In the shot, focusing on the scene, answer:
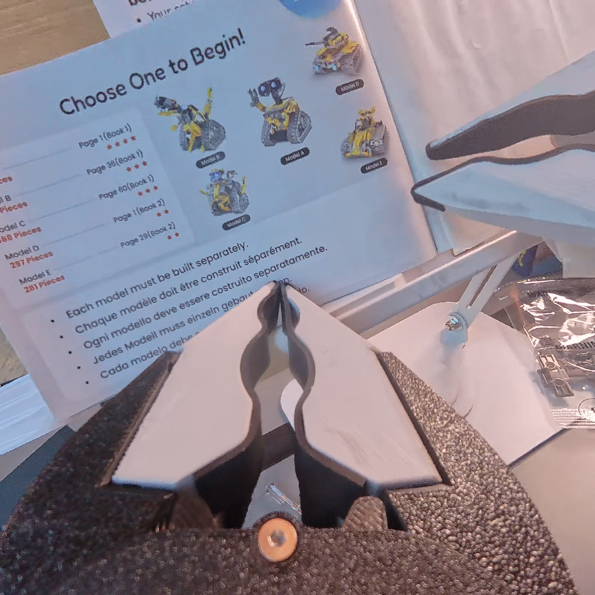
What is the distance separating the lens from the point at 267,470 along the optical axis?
0.890ft

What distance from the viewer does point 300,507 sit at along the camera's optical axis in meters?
0.241

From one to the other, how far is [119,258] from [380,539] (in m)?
0.127

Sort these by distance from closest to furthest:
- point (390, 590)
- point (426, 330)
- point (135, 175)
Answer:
point (390, 590), point (135, 175), point (426, 330)

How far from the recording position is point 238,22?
0.137 meters

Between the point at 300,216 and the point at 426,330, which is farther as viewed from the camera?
the point at 426,330

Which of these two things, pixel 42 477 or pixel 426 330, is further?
pixel 426 330

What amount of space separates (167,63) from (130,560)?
0.504 ft

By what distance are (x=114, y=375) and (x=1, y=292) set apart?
0.049m

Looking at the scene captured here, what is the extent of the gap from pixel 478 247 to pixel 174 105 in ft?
0.461

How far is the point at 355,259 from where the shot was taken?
15.0 cm

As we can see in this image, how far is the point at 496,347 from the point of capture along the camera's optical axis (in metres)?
0.314

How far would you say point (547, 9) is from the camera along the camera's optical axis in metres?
0.171

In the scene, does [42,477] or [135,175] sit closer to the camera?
[42,477]

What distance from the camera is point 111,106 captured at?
0.128m

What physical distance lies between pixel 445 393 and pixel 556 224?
205 mm

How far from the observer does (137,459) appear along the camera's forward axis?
64mm

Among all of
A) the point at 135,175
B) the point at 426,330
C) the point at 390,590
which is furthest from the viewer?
the point at 426,330

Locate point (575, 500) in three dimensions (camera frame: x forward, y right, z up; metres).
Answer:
(0.207, 0.173, -0.128)

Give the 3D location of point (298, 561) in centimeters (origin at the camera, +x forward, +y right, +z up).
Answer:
(4.7, 0.0, -4.0)

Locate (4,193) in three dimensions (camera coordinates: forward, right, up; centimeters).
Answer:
(12.0, -10.4, 3.6)

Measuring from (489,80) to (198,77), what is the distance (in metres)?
0.128

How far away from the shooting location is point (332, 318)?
11.2 cm
